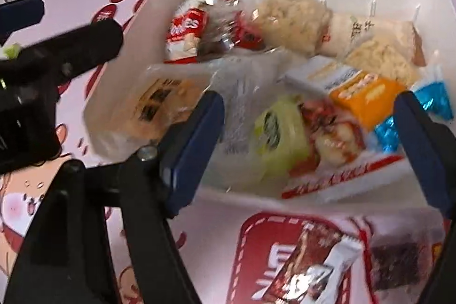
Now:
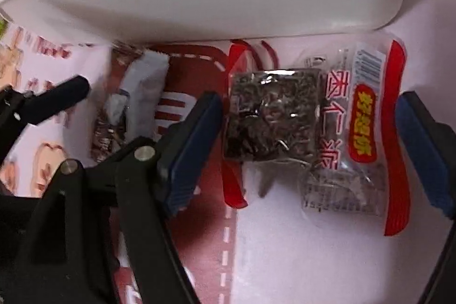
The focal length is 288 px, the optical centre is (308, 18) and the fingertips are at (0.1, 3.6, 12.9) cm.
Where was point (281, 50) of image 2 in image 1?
[374, 222]
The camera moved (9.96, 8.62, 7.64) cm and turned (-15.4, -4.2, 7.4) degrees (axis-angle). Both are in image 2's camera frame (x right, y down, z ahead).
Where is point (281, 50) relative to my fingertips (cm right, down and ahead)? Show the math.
Match in image 1: (374, 222)
Lens distortion: too large to triangulate
Depth by eye ≈ 14.6 cm
Right of the camera = (x - centre x) × depth / focal length = (281 - 308) × 14.6 / 288 = -1.4 cm
Down from the camera = (y - centre y) × depth / focal length = (50 - 18) × 14.6 / 288 = 1.6 cm
From the fingertips = (right, down, depth) - fingertips = (-1.4, 1.6, 14.6) - (0.1, 3.6, 12.9) = (-1.5, -2.0, 1.7) cm
Between the fingers? no
